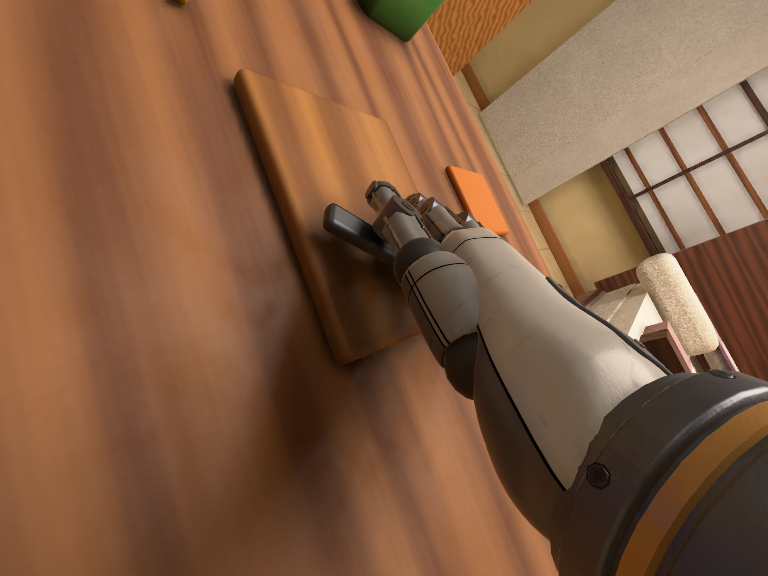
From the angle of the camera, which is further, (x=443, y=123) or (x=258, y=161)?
(x=443, y=123)

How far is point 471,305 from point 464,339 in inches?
0.40

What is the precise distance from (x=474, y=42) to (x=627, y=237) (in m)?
2.29

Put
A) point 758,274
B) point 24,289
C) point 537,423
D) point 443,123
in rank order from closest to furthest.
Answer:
point 537,423
point 24,289
point 443,123
point 758,274

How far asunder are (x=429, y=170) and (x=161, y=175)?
8.84 inches

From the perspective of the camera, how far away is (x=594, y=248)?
3.37 meters

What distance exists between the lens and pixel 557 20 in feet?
10.90

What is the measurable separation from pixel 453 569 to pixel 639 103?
3691 mm

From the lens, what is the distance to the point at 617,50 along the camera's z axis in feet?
9.27

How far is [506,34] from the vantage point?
3.63 m

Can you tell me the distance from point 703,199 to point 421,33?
11.295 feet

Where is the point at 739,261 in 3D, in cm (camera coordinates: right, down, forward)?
(225.4, -16.8, 218.4)

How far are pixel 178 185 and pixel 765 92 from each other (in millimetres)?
3954

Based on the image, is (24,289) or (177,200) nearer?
(24,289)

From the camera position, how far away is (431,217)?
6.66 inches

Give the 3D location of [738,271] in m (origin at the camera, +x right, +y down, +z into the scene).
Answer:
(2.257, -0.105, 2.193)

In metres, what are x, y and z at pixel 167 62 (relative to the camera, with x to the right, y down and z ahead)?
(-0.100, -0.104, 0.160)

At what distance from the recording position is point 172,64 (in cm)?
16.1

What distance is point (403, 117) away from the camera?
1.036 feet

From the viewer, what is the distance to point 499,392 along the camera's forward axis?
0.08 m

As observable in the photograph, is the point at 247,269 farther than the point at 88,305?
Yes

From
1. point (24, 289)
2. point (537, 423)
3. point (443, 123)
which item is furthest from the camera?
point (443, 123)

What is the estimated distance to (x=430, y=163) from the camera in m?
0.32
